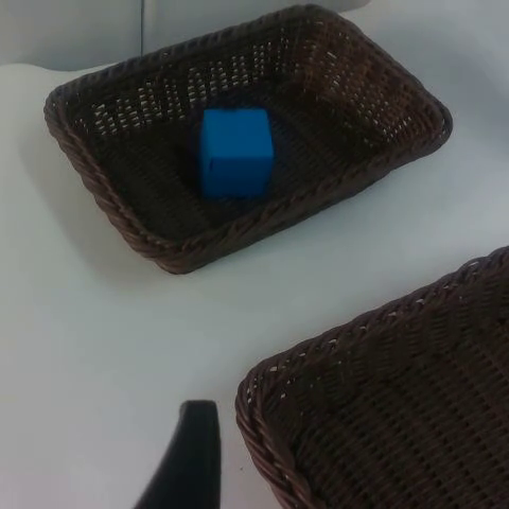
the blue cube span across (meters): 0.055
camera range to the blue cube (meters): 0.494
